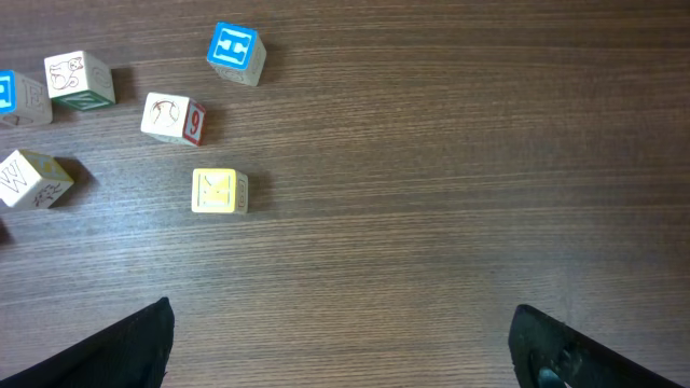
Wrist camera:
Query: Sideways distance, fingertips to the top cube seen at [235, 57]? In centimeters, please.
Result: 7.7 centimeters to the left
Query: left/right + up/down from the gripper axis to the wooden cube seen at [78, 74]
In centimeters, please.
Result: 19.0 centimeters to the left, then 4.5 centimeters up
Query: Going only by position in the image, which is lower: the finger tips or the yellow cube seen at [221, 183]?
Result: the finger tips
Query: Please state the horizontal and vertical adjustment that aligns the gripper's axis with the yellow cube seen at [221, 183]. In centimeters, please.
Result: 8.3 centimeters to the left, then 2.2 centimeters down
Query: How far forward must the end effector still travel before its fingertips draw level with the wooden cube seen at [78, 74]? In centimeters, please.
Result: 18.7 centimeters
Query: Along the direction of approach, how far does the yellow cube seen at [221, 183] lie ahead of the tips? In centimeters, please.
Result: 14.6 centimeters
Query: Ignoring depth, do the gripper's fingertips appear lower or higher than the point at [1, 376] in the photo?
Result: higher
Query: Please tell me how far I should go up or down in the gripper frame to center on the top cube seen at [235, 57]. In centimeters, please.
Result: 5.6 centimeters up
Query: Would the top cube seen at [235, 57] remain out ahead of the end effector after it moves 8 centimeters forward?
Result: yes
